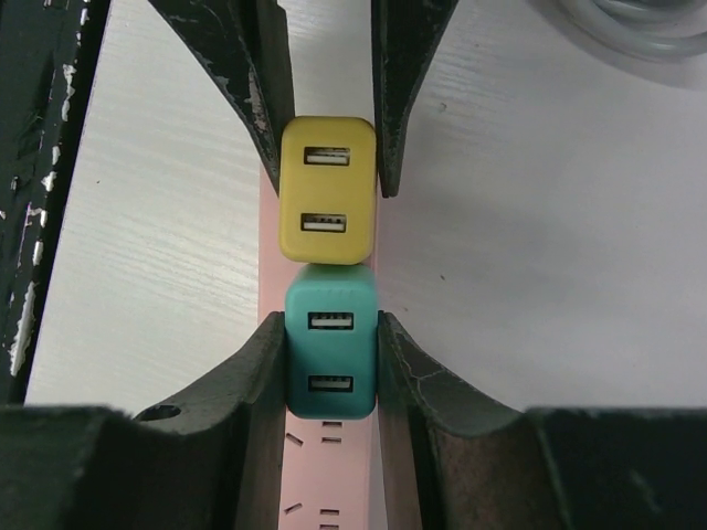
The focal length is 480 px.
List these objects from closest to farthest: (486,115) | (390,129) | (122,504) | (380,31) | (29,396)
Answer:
(122,504)
(380,31)
(390,129)
(486,115)
(29,396)

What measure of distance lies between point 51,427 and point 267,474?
63mm

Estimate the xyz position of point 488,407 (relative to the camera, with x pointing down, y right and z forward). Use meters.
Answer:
(0.023, 0.022, 0.077)

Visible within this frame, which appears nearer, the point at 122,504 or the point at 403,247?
the point at 122,504

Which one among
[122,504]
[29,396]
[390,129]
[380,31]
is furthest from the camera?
[29,396]

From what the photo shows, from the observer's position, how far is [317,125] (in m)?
0.127

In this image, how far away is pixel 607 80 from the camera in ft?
0.623

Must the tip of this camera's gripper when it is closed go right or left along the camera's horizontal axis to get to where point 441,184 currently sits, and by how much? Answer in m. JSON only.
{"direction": "right", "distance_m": 0.043}

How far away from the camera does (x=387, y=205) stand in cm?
20.1

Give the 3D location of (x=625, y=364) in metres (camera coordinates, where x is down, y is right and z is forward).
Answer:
(0.041, 0.112, 0.200)

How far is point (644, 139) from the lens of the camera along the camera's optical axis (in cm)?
19.1

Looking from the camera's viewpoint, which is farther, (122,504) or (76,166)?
(76,166)

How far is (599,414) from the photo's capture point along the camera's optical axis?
3.5cm

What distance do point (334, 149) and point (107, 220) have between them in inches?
5.36

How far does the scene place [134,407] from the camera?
219 mm

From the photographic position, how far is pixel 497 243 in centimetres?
19.9

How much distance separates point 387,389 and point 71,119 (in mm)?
192

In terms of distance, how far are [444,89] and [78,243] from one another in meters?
0.175

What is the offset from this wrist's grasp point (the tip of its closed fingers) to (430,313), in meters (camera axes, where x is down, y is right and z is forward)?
(0.003, 0.039, 0.055)

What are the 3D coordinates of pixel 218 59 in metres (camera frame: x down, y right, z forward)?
(-0.046, -0.030, 0.106)

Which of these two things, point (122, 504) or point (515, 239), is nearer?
point (122, 504)

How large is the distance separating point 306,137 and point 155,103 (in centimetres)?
11.4

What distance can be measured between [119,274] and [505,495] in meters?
0.212

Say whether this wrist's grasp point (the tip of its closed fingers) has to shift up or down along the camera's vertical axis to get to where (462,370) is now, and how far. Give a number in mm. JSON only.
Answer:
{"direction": "down", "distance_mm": 28}

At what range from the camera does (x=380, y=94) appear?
0.386ft

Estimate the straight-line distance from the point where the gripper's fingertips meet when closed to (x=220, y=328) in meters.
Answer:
0.083

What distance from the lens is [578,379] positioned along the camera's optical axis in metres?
0.202
